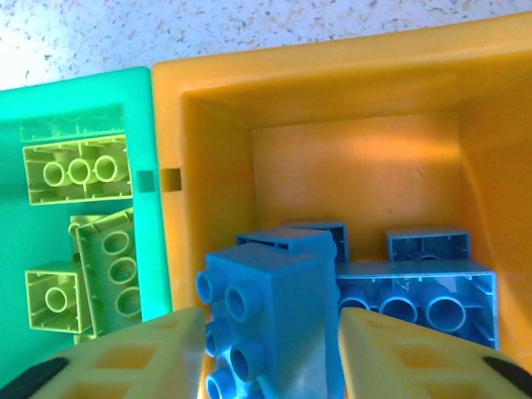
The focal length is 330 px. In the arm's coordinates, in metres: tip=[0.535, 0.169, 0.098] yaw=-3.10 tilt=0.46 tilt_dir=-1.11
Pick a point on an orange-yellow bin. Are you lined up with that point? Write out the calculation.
Orange-yellow bin: pixel (332, 58)
Going straight down, the gripper lands at: (272, 323)
Error right in the picture ~ 0.017 m
Error up in the picture ~ 0.072 m
Picture right, in the arm's axes = (cos(yaw), sin(yaw)) = (cos(-3.10), sin(-3.10)) = (-0.999, -0.042)
Picture up, in the arm's axes = (-sin(yaw), cos(yaw)) = (0.042, -0.999)
Move = error right * picture right + error up * picture up = 0.017 * (-0.999, -0.042) + 0.072 * (0.042, -0.999) = (-0.014, -0.073) m
Target = tip + move = (0.535, 0.169) + (-0.014, -0.073) = (0.521, 0.096) m
Length of the move = sqrt((-0.014)**2 + (-0.073)**2) = 0.074 m
Lined up (within 0.02 m)? 0.074 >= 0.02, so no
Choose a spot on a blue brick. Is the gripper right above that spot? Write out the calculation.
Blue brick: pixel (274, 291)
Going straight down, the gripper lands at: (272, 323)
Error right in the picture ~ 0.004 m
Error up in the picture ~ 0.015 m
Picture right, in the arm's axes = (cos(yaw), sin(yaw)) = (cos(-3.10), sin(-3.10)) = (-0.999, -0.042)
Picture up, in the arm's axes = (-sin(yaw), cos(yaw)) = (0.042, -0.999)
Move = error right * picture right + error up * picture up = 0.004 * (-0.999, -0.042) + 0.015 * (0.042, -0.999) = (-0.003, -0.015) m
Target = tip + move = (0.535, 0.169) + (-0.003, -0.015) = (0.532, 0.154) m
Length of the move = sqrt((-0.003)**2 + (-0.015)**2) = 0.015 m
Lined up (within 0.02 m)? 0.015 < 0.02, so yes
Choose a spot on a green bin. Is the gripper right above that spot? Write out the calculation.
Green bin: pixel (150, 109)
Going straight down, the gripper lands at: (272, 323)
Error right in the picture ~ -0.036 m
Error up in the picture ~ 0.064 m
Picture right, in the arm's axes = (cos(yaw), sin(yaw)) = (cos(-3.10), sin(-3.10)) = (-0.999, -0.042)
Picture up, in the arm's axes = (-sin(yaw), cos(yaw)) = (0.042, -0.999)
Move = error right * picture right + error up * picture up = -0.036 * (-0.999, -0.042) + 0.064 * (0.042, -0.999) = (0.039, -0.062) m
Target = tip + move = (0.535, 0.169) + (0.039, -0.062) = (0.574, 0.107) m
Length of the move = sqrt(0.039**2 + (-0.062)**2) = 0.073 m
Lined up (within 0.02 m)? 0.073 >= 0.02, so no
